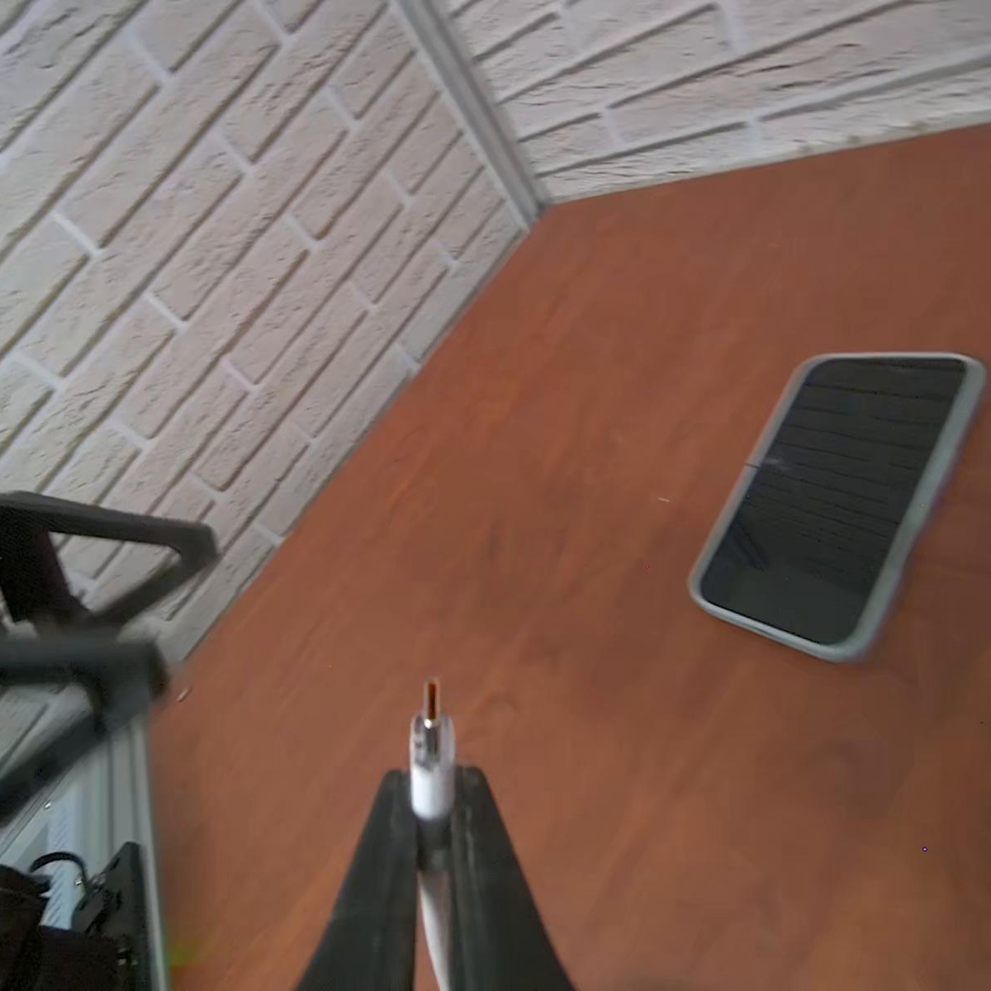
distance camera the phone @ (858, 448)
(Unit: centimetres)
about 26.9 centimetres
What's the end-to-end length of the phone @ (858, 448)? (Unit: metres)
about 0.155 metres
